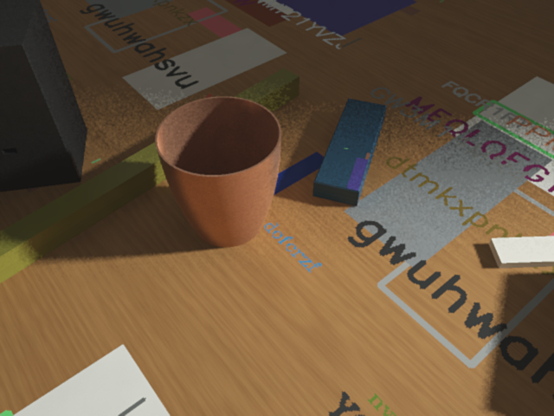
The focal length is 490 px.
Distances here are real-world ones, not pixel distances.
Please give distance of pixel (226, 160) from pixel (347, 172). 7.8 cm
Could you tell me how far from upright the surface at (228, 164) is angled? 12 degrees
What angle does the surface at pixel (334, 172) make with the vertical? 90 degrees
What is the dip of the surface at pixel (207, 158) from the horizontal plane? 79 degrees
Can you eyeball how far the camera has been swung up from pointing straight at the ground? 42 degrees
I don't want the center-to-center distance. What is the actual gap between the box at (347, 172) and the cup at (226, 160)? 3.0 cm
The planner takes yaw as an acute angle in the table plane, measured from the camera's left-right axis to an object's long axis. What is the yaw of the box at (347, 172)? 71 degrees
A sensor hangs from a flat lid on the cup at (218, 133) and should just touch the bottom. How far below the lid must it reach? 6.6 cm
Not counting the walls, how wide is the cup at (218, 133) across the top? 6.4 cm
